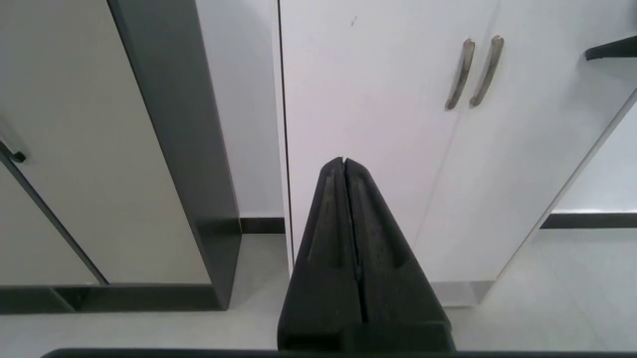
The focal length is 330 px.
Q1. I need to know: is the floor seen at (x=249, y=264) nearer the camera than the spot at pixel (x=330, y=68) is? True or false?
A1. False

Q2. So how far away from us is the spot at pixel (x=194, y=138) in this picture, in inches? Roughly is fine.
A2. Depth: 25 inches.

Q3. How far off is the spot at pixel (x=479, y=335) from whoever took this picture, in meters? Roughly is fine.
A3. It's about 0.85 meters away.

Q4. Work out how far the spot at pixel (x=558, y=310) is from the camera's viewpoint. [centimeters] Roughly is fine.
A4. The depth is 89 centimeters.

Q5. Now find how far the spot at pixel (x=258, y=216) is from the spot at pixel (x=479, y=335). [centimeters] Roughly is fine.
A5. My estimate is 68 centimeters.

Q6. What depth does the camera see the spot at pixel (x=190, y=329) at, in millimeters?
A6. 856 millimeters.

